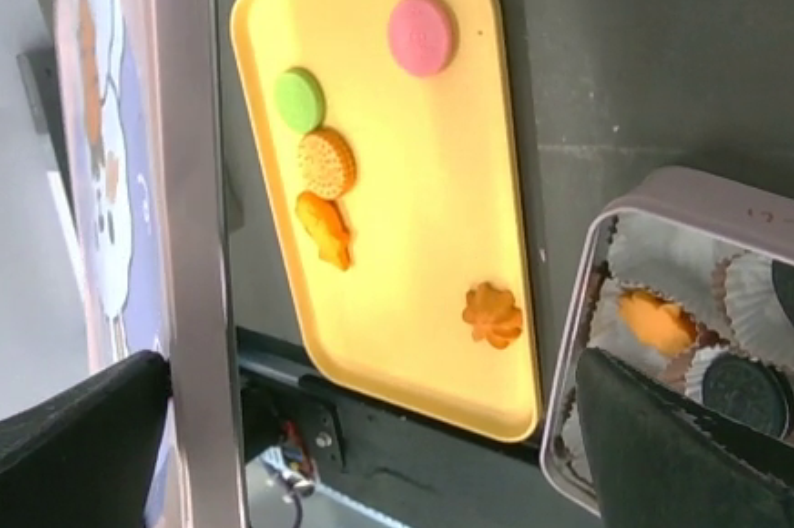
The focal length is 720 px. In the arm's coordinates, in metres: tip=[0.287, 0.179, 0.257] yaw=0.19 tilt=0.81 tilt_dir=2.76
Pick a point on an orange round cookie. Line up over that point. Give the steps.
Orange round cookie: pixel (326, 162)
Spot straight below the gripper: (739, 124)
Gap right in the picture ~ -0.251 m
Gap up in the picture ~ -0.075 m
Picture right, in the arm's axes = (cos(yaw), sin(yaw)) = (cos(0.19), sin(0.19)) = (0.982, 0.189)
Picture up, in the arm's axes = (-sin(yaw), cos(yaw)) = (-0.189, 0.982)
Move = gap right * picture right + gap up * picture up = -0.251 * (0.982, 0.189) + (-0.075) * (-0.189, 0.982) = (-0.232, -0.121) m
New position = tip + move = (0.287, 0.179) + (-0.232, -0.121) = (0.055, 0.058) m
Distance to move = sqrt((-0.232)**2 + (-0.121)**2) = 0.262 m
Already lined up (within 0.02 m)? 0.262 >= 0.02, so no
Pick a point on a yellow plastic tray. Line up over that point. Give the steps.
Yellow plastic tray: pixel (432, 213)
Spot straight below the gripper: (739, 124)
Gap right in the picture ~ -0.168 m
Gap up in the picture ~ -0.092 m
Picture right, in the arm's axes = (cos(yaw), sin(yaw)) = (cos(0.19), sin(0.19)) = (0.982, 0.189)
Picture up, in the arm's axes = (-sin(yaw), cos(yaw)) = (-0.189, 0.982)
Move = gap right * picture right + gap up * picture up = -0.168 * (0.982, 0.189) + (-0.092) * (-0.189, 0.982) = (-0.148, -0.122) m
New position = tip + move = (0.287, 0.179) + (-0.148, -0.122) = (0.139, 0.057) m
Distance to move = sqrt((-0.148)**2 + (-0.122)**2) = 0.192 m
Already lined up (within 0.02 m)? 0.192 >= 0.02, so no
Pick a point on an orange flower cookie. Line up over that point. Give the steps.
Orange flower cookie: pixel (492, 314)
Spot straight below the gripper: (739, 124)
Gap right in the picture ~ -0.115 m
Gap up in the picture ~ -0.143 m
Picture right, in the arm's axes = (cos(yaw), sin(yaw)) = (cos(0.19), sin(0.19)) = (0.982, 0.189)
Picture up, in the arm's axes = (-sin(yaw), cos(yaw)) = (-0.189, 0.982)
Move = gap right * picture right + gap up * picture up = -0.115 * (0.982, 0.189) + (-0.143) * (-0.189, 0.982) = (-0.086, -0.162) m
New position = tip + move = (0.287, 0.179) + (-0.086, -0.162) = (0.201, 0.017) m
Distance to move = sqrt((-0.086)**2 + (-0.162)**2) = 0.183 m
Already lined up (within 0.02 m)? 0.183 >= 0.02, so no
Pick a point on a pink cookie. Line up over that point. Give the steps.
Pink cookie: pixel (419, 20)
Spot straight below the gripper: (739, 124)
Gap right in the picture ~ -0.176 m
Gap up in the picture ~ 0.026 m
Picture right, in the arm's axes = (cos(yaw), sin(yaw)) = (cos(0.19), sin(0.19)) = (0.982, 0.189)
Picture up, in the arm's axes = (-sin(yaw), cos(yaw)) = (-0.189, 0.982)
Move = gap right * picture right + gap up * picture up = -0.176 * (0.982, 0.189) + 0.026 * (-0.189, 0.982) = (-0.178, -0.008) m
New position = tip + move = (0.287, 0.179) + (-0.178, -0.008) = (0.109, 0.171) m
Distance to move = sqrt((-0.178)**2 + (-0.008)**2) = 0.178 m
Already lined up (within 0.02 m)? 0.178 >= 0.02, so no
